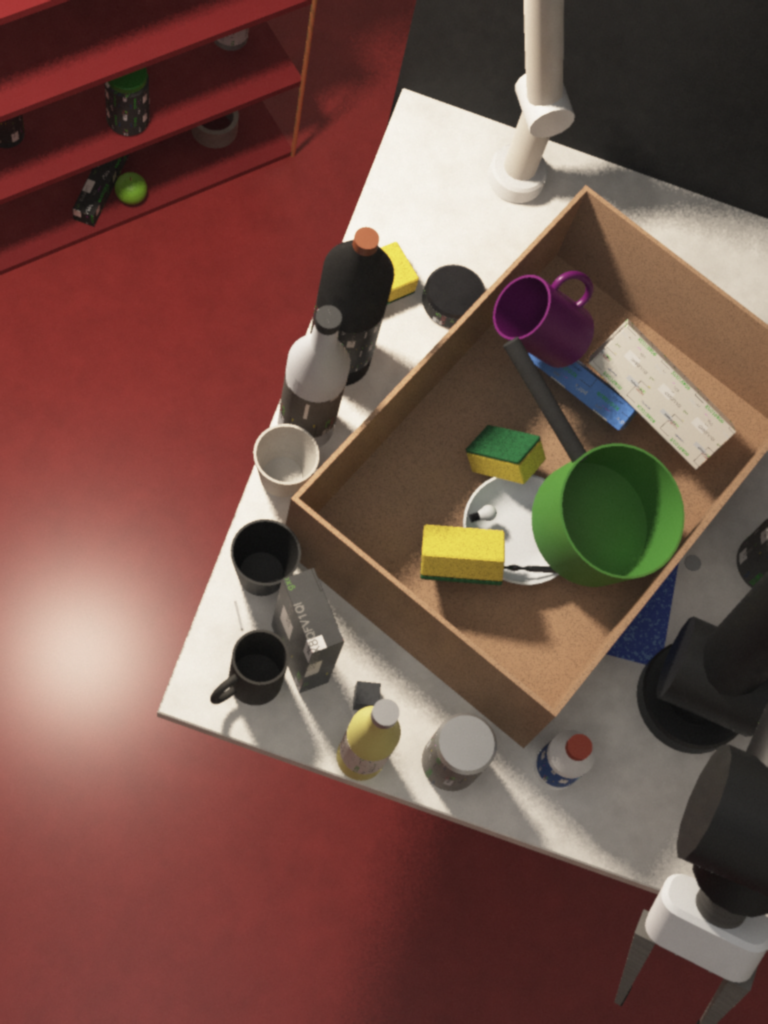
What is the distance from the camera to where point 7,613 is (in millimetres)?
2782

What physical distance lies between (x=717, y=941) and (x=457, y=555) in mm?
645

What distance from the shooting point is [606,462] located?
2010 millimetres

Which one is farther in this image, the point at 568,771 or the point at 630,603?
the point at 630,603

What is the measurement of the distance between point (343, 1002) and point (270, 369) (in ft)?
3.892

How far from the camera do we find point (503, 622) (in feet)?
6.540

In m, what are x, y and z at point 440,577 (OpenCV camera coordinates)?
(0.070, 0.081, 1.930)

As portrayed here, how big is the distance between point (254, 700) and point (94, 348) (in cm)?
129.0

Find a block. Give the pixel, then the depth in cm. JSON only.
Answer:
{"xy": [366, 694], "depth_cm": 190.8}

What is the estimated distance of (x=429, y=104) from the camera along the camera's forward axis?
2267 millimetres

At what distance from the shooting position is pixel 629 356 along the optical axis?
6.549 ft

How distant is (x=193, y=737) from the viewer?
274.7 centimetres

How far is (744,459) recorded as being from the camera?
6.971ft

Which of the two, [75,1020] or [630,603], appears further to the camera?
[75,1020]

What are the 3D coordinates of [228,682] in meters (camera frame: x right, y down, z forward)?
(-0.183, 0.201, 1.828)

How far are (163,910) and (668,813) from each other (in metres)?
1.054

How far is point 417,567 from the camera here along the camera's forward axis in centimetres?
200.4

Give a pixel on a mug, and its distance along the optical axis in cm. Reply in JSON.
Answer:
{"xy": [256, 665], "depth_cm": 192.8}

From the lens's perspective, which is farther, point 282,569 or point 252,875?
point 252,875
